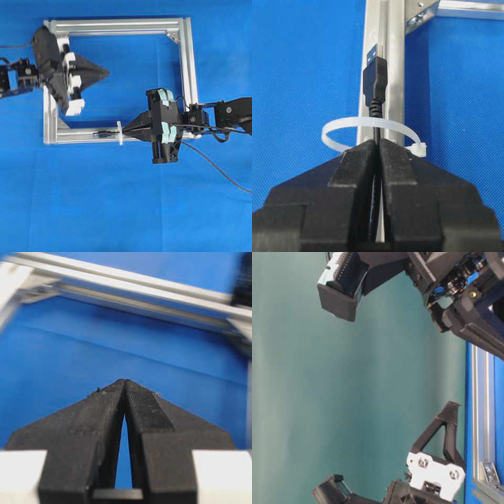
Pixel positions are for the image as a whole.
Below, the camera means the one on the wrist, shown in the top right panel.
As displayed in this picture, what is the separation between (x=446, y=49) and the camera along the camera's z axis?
0.262 metres

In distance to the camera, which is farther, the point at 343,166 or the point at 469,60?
the point at 469,60

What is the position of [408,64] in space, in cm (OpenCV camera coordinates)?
(2.3, -4.6, 25.5)

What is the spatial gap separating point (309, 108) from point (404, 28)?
3.35 inches

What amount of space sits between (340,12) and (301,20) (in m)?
0.032

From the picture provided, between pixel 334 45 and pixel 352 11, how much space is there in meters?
0.037

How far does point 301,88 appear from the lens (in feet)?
0.802

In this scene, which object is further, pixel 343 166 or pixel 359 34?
pixel 359 34

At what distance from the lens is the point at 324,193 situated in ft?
0.264

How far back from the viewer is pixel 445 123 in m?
0.232

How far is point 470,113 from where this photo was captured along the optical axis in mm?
236

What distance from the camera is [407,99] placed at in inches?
9.48

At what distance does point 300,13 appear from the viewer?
0.915 feet

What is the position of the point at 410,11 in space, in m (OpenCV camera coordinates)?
(0.023, -0.080, 0.239)

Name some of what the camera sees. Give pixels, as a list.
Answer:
- thin black wire (375, 107)

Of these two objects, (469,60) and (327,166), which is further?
(469,60)

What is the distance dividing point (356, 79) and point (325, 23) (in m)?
0.059

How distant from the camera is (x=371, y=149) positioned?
12.9cm
